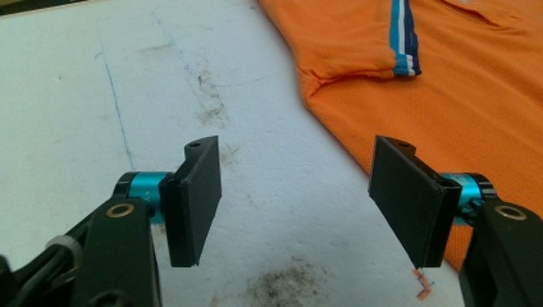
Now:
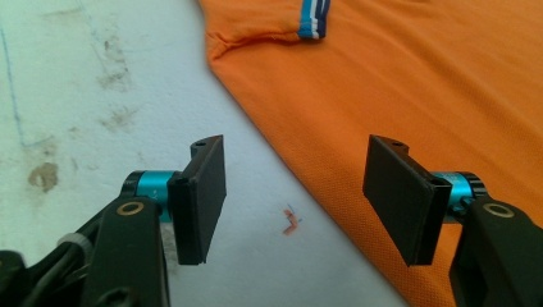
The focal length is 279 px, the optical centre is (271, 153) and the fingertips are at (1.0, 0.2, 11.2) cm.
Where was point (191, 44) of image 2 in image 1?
[282, 79]
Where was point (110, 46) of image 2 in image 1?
[204, 81]
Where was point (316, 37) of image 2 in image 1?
[412, 74]
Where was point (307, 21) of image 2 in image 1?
[402, 57]
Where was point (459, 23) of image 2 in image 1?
out of view
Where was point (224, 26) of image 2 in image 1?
[317, 62]
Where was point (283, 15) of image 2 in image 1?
[376, 52]
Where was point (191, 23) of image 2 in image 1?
[279, 58]
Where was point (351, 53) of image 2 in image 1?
[450, 91]
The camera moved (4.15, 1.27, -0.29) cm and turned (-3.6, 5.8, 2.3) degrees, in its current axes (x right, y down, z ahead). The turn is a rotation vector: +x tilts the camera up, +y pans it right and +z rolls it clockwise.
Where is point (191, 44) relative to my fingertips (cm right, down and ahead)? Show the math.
Same point in image 1: (282, 79)
Lens distortion: small
Corrected for the turn = (282, 79) rotated by (3.6, -5.8, -2.3) degrees = (250, 60)
Shift in x = 250 - 191 = 59 px
Pixels from centre = 250 - 271 = -21 px
Depth = (focal length * move right - pixels from centre * move ahead) / shift = (279 * 4.15 - (-21) * (-0.29)) / 59 = (1157.85 - 6.09) / 59 = 1151.76 / 59 = 19.5 cm
Right of the camera = (x - centre x) * depth / focal length = (191 - 271) * 19.5 / 279 = -5.6 cm
Down from the camera = (y - centre y) * depth / focal length = (44 - 153) * 19.5 / 279 = -7.6 cm
Offset = (right, down, depth) - fingertips = (-5.6, -7.6, 19.5) - (1.0, 0.2, 11.2) = (-6.6, -7.8, 8.3) cm
Would closing now pinch that exact spot? no
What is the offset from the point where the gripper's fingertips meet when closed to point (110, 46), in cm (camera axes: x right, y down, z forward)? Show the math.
Same point in image 1: (204, 81)
Lens distortion: small
Corrected for the turn = (204, 81) rotated by (3.6, -5.8, -2.3) degrees = (168, 63)
Shift in x = 168 - 110 = 58 px
Pixels from centre = 168 - 271 = -103 px
Depth = (focal length * move right - pixels from centre * move ahead) / shift = (279 * 4.15 - (-103) * (-0.29)) / 58 = (1157.85 - 29.87) / 58 = 1127.98 / 58 = 19.4 cm
Right of the camera: about -11.3 cm
Down from the camera: about -7.6 cm
Offset = (right, down, depth) - fingertips = (-11.3, -7.6, 19.4) - (1.0, 0.2, 11.2) = (-12.3, -7.8, 8.2) cm
Would closing now pinch that exact spot? no
